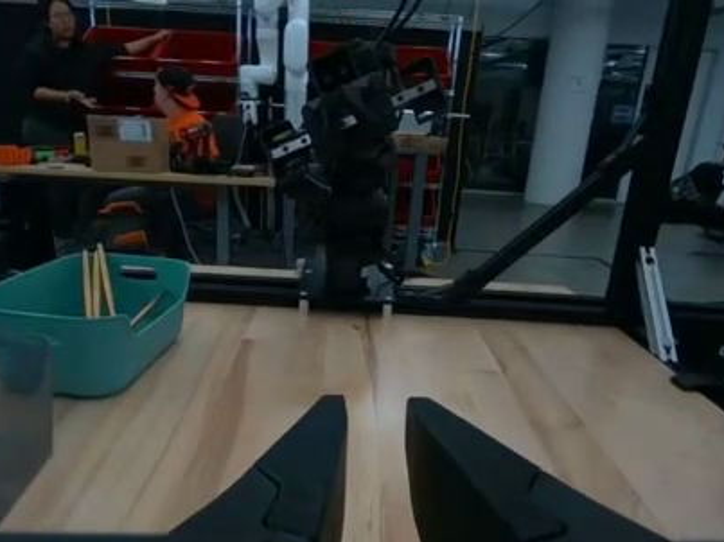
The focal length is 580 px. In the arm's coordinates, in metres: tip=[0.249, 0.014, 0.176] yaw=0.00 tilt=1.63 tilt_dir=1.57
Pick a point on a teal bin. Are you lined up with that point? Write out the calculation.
Teal bin: pixel (105, 352)
Where the gripper would land if lowered straight down: below the image
Gap right in the image: about -0.192 m
Gap up in the image: about 0.357 m
Image right, in the arm's axes = (cos(yaw), sin(yaw)) = (cos(0.00), sin(0.00)) = (1.000, 0.000)
Image up, in the arm's axes = (-sin(yaw), cos(yaw)) = (0.000, 1.000)
Move = gap right * image right + gap up * image up = -0.192 * (1.000, 0.000) + 0.357 * (0.000, 1.000) = (-0.192, 0.357) m
Goal = tip + move = (0.249, 0.014) + (-0.192, 0.357) = (0.057, 0.371) m
Length of the move = sqrt((-0.192)^2 + 0.357^2) = 0.405 m
Lined up (within 0.02 m)? 0.405 >= 0.02, so no
